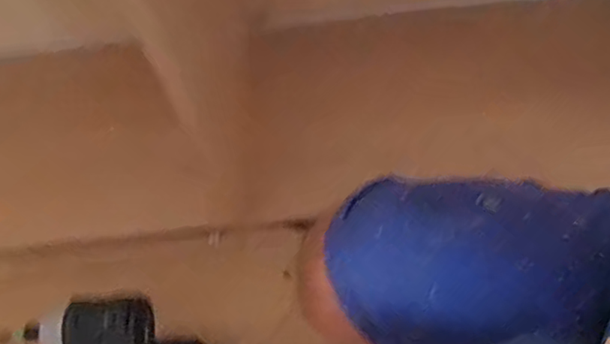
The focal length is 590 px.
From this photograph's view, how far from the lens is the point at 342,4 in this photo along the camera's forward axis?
1.006 metres

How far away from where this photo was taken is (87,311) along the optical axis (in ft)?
1.879

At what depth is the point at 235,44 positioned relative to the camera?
3.210 ft

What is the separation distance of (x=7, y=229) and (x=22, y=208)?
0.037 meters

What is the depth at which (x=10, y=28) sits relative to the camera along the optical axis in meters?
0.948

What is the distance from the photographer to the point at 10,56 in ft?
3.189

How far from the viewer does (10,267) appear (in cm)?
87.1

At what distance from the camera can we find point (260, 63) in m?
0.992

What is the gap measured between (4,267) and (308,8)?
0.615 metres

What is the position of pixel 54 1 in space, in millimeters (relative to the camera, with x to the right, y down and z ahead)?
(-367, -248, 930)

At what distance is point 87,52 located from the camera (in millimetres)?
975

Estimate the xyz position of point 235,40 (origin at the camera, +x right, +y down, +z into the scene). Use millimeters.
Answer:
(-107, -207, 977)

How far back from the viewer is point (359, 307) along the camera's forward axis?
1.207ft

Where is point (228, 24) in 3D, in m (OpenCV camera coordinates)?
(-0.117, -0.230, 0.969)

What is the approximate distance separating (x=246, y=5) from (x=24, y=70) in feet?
1.181
